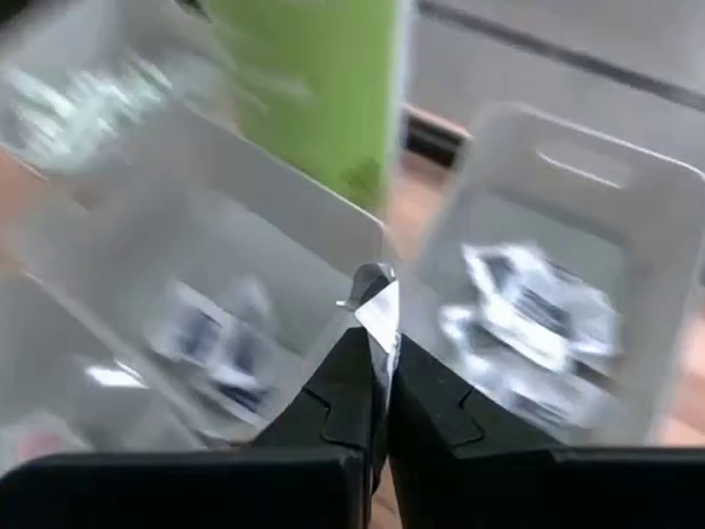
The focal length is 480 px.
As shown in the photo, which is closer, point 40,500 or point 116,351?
point 40,500

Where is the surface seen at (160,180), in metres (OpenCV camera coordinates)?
(-0.138, -0.061, 0.336)

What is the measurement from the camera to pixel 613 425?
24.2 cm

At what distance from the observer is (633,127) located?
152.1 centimetres

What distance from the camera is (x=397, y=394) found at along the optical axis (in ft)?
0.26

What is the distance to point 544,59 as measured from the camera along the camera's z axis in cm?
168.1

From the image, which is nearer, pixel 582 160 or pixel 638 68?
pixel 582 160

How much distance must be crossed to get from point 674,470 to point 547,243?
0.32 metres

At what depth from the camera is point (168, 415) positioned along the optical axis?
284 mm

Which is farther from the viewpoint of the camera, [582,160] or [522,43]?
[522,43]

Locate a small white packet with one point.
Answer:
[372,288]

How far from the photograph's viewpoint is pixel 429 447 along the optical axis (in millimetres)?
66

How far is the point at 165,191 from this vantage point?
13.59 inches

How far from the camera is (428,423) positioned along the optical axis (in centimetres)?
6.6

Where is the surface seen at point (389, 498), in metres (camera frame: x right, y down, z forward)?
(0.021, 0.132, 0.268)

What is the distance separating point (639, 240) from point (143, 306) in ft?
1.10

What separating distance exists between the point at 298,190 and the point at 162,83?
205 mm

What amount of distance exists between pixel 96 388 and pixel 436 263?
0.24m
